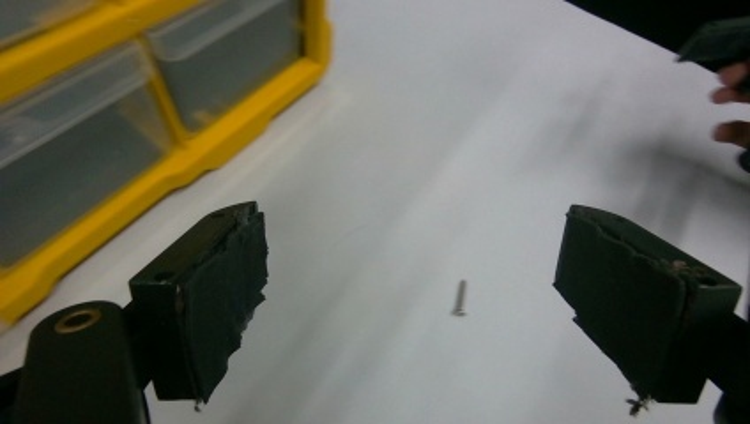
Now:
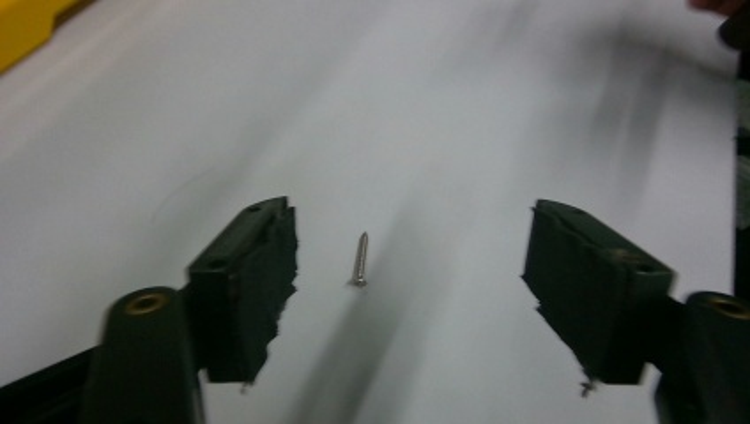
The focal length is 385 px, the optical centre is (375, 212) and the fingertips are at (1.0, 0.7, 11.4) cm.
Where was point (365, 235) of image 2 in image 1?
[464, 282]
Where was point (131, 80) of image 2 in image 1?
[314, 159]
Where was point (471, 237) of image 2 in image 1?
[540, 291]
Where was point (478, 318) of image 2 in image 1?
[542, 348]
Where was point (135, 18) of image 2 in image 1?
[315, 117]
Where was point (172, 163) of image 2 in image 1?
[339, 219]
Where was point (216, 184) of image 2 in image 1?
[366, 236]
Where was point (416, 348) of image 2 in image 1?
[498, 364]
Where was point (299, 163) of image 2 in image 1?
[420, 227]
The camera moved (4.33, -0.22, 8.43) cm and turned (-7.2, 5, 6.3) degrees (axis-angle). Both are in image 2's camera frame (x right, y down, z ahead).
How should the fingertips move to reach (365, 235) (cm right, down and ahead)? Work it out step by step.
Match in image 1: (464, 282)
Lens distortion: small
With the camera's turn undone = (464, 282) rotated by (7.2, -5, -6.3) degrees = (433, 224)
Disparity in x = 433 − 365 = 68 px
Pixels from centre = 433 − 375 = 58 px
Depth = (focal length × move right − pixels from centre × move ahead) ÷ disparity = (385 × 4.33 − 58 × 8.43) ÷ 68 = (1667.05 − 488.94) ÷ 68 = 1178.11 ÷ 68 = 17.3 cm
Right of the camera = (x − centre x) × depth ÷ focal length = (365 − 375) × 17.3 ÷ 385 = -0.4 cm
Down from the camera = (y − centre y) × depth ÷ focal length = (235 − 212) × 17.3 ÷ 385 = 1.0 cm
From the fingertips = (right, down, depth) − fingertips = (-0.4, 1.0, 17.3) − (1.0, 0.7, 11.4) = (-1.4, 0.3, 5.9) cm
Between the fingers? no
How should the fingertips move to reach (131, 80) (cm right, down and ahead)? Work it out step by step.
Match in image 1: (314, 159)
Lens distortion: small
With the camera's turn undone = (314, 159) rotated by (7.2, -5, -6.3) degrees = (269, 116)
Disparity in x = 269 − 131 = 138 px
Pixels from centre = 269 − 375 = -106 px
Depth = (focal length × move right − pixels from centre × move ahead) ÷ disparity = (385 × 4.33 − (-106) × 8.43) ÷ 138 = (1667.05 − (-893.58)) ÷ 138 = 2560.63 ÷ 138 = 18.6 cm
Right of the camera ≈ -11.9 cm
Down from the camera ≈ -6.5 cm
From the fingertips = (right, down, depth) − fingertips = (-11.9, -6.5, 18.6) − (1.0, 0.7, 11.4) = (-12.9, -7.2, 7.2) cm
Between the fingers? no
